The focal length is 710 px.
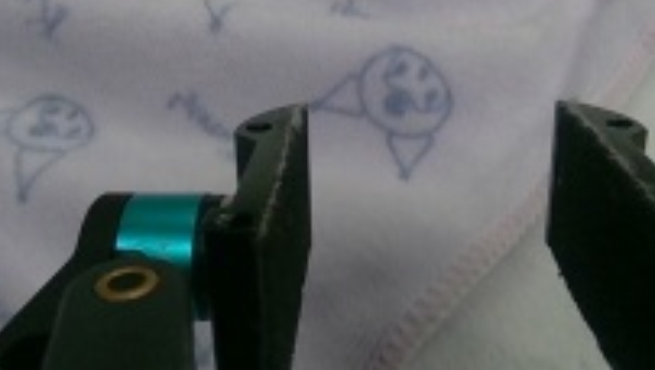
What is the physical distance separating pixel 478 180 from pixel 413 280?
27 mm

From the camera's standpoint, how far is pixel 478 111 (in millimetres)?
154

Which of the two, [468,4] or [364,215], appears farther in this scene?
[468,4]

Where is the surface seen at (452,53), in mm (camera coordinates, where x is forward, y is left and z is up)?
(158, -29, 30)

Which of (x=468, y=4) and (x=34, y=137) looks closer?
(x=34, y=137)

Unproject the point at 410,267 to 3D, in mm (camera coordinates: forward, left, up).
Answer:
(141, -17, -16)

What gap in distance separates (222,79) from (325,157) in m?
0.030

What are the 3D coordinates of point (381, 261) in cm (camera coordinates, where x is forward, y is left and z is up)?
(14.2, -1.1, -1.5)

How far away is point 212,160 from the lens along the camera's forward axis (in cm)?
15.1

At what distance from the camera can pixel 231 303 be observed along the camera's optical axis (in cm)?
7.3

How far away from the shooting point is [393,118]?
0.500 ft

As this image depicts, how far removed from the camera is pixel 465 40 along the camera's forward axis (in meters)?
0.160

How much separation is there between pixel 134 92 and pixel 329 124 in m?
0.045

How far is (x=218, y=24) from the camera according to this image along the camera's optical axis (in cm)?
16.0

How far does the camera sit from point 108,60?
161mm

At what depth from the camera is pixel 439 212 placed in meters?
0.146

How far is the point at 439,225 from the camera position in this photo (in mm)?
144

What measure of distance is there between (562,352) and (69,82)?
12.0 centimetres

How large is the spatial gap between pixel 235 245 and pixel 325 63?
0.093m

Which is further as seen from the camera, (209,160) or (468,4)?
(468,4)
